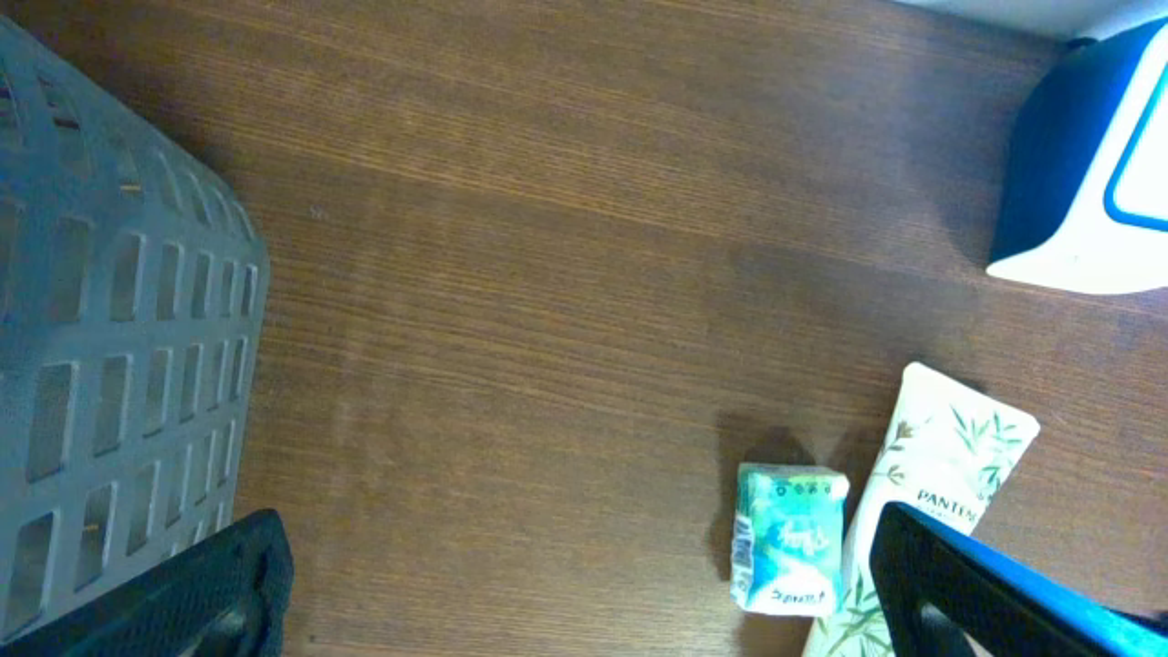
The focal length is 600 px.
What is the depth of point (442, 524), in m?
0.315
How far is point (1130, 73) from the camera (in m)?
0.262
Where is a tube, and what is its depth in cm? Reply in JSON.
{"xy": [935, 462], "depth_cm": 31.0}
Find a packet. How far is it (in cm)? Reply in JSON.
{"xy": [787, 535], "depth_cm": 29.8}
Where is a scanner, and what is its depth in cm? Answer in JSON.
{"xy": [1101, 174], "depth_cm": 27.2}
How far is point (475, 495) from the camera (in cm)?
31.7
